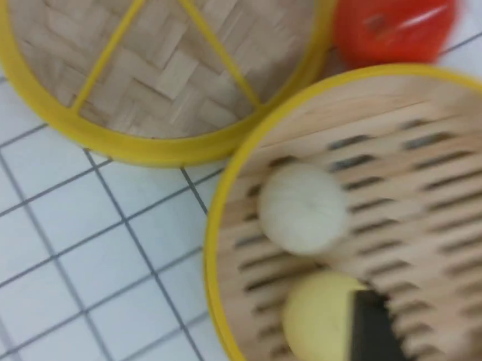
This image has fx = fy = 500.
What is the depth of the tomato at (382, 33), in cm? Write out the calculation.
Actual span ≈ 6.5 cm
Edge pixels: (333, 33), (450, 33)
Span in the image = 450 - 333 = 117 px
Depth = focal length * actual span / span in the image = 500 * 6.5 / 117 = 27.8 cm
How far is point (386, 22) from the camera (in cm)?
27.6
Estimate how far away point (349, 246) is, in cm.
30.2
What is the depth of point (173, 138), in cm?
30.0
